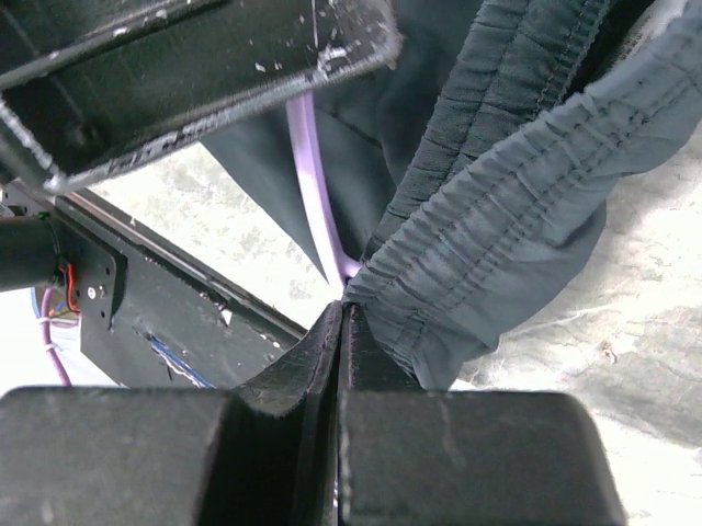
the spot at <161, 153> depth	9.7 centimeters.
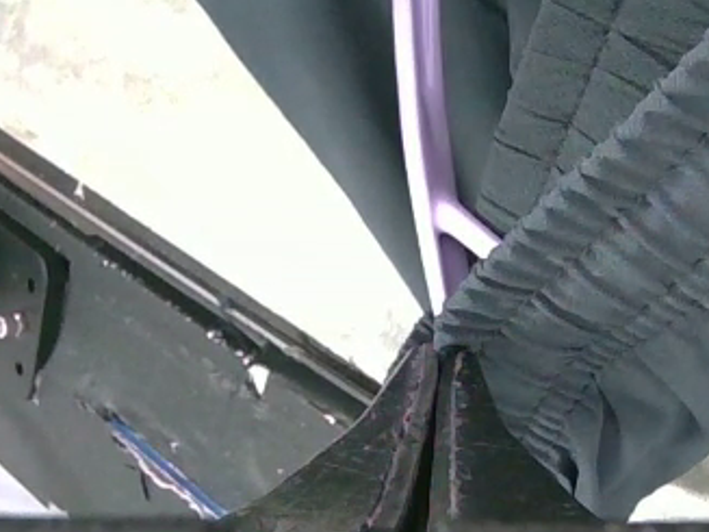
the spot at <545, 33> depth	15.6 centimeters.
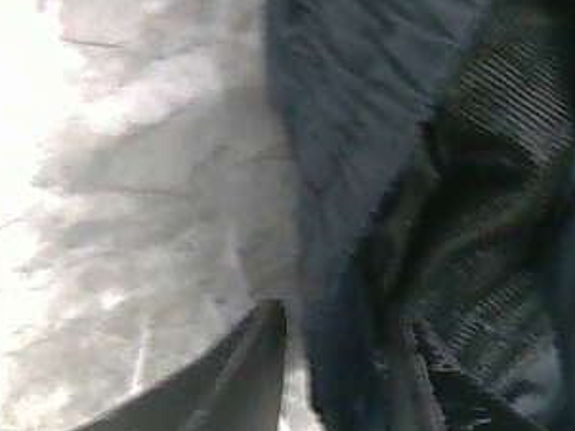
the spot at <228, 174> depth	15.2 centimeters.
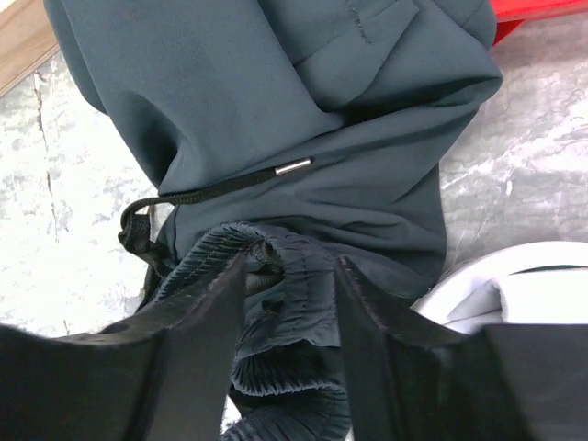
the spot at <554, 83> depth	22.4 centimeters.
